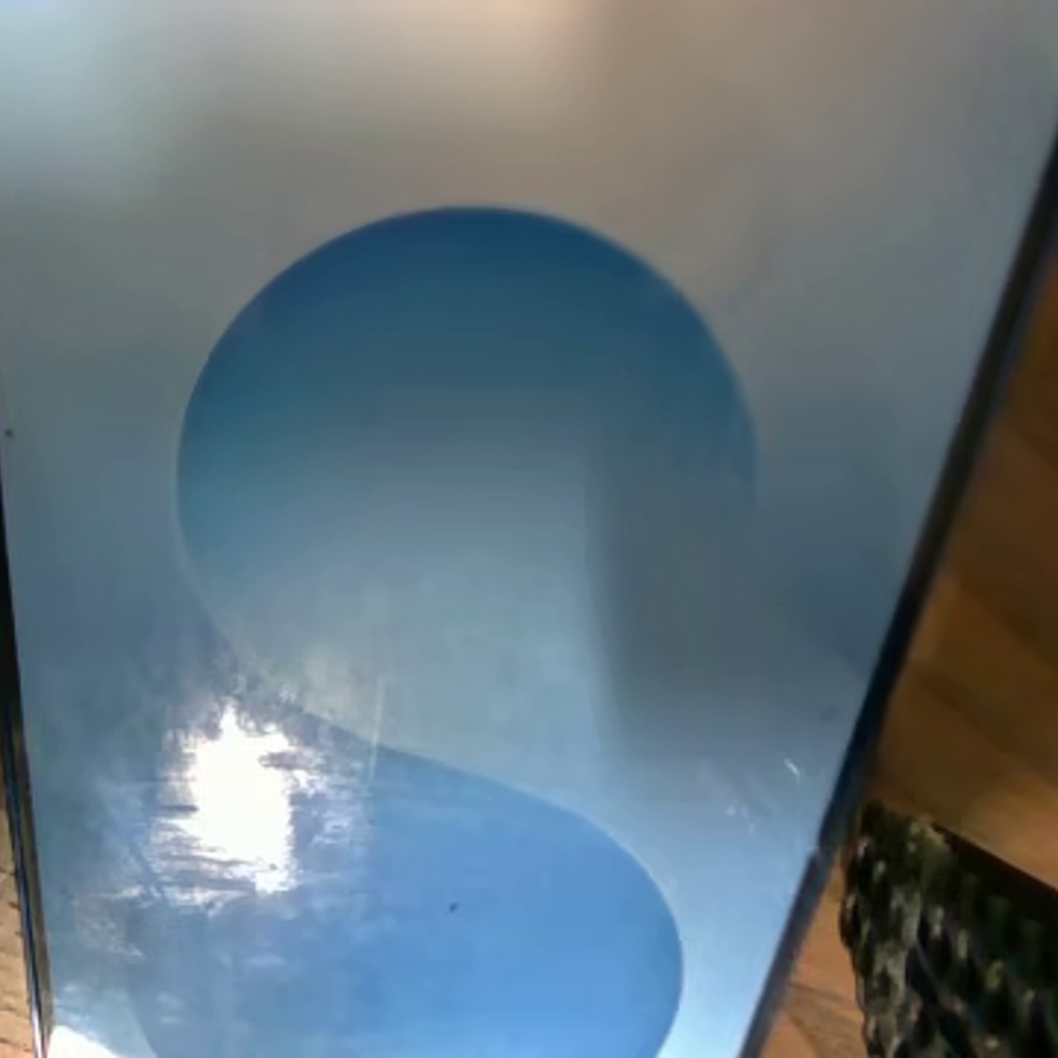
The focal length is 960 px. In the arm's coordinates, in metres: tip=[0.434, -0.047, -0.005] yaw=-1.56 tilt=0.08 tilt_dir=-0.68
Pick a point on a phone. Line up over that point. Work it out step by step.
Phone: pixel (498, 298)
Spot straight below the gripper: (395, 867)
Offset right in the image: about 0.008 m
Offset up in the image: about 0.057 m
Image right, in the arm's axes = (cos(yaw), sin(yaw)) = (cos(-1.56), sin(-1.56)) = (0.011, -1.000)
Image up, in the arm's axes = (-sin(yaw), cos(yaw)) = (1.000, 0.011)
Move = offset right * image right + offset up * image up = 0.008 * (0.011, -1.000) + 0.057 * (1.000, 0.011) = (0.057, -0.007) m
Target = tip + move = (0.434, -0.047) + (0.057, -0.007) = (0.491, -0.054) m
Distance to move = sqrt(0.057^2 + (-0.007)^2) = 0.057 m
Lined up before moving (within 0.02 m)? 0.057 >= 0.02, so no
